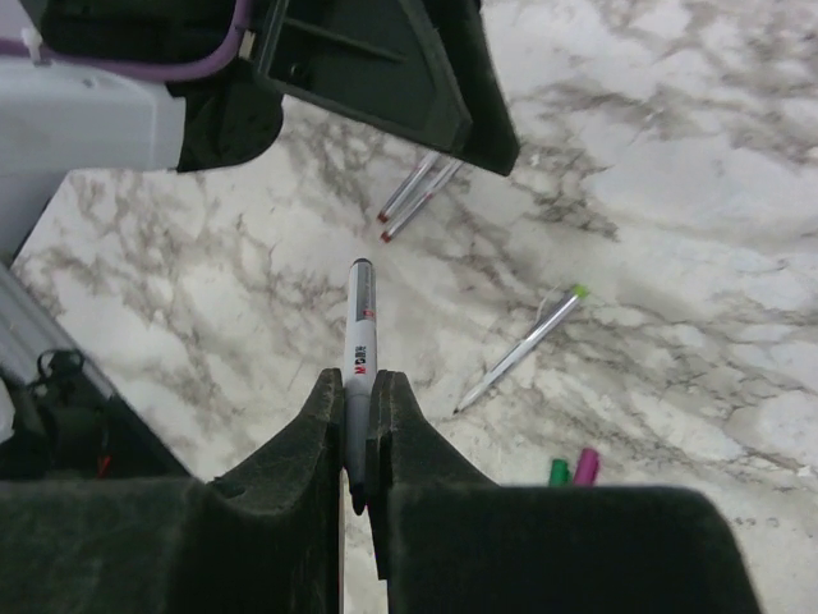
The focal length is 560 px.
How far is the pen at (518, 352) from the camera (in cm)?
41.7
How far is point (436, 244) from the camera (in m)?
0.456
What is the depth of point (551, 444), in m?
0.401
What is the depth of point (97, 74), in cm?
25.8
